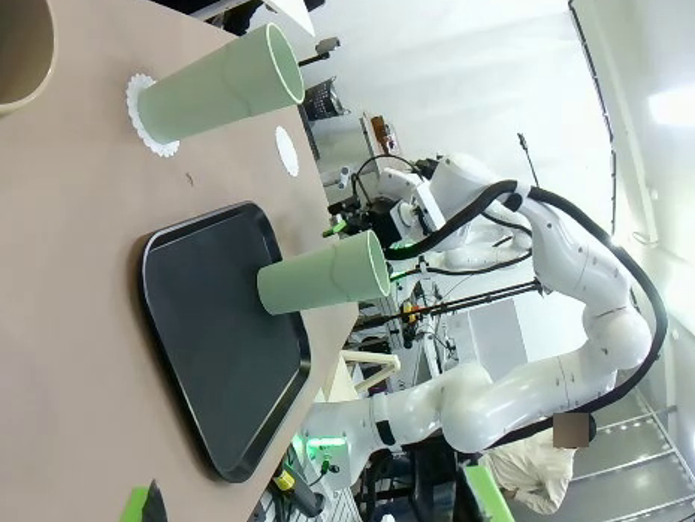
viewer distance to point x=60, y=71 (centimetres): 41
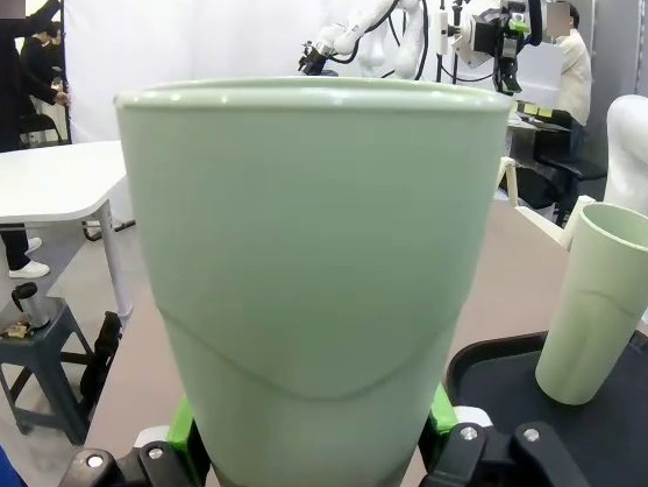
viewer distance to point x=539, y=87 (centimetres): 190
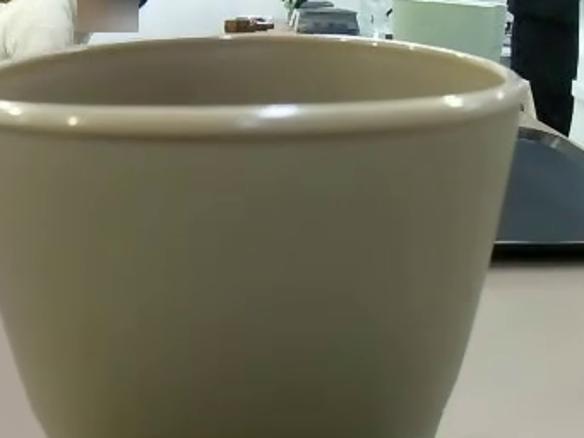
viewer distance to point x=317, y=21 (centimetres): 227
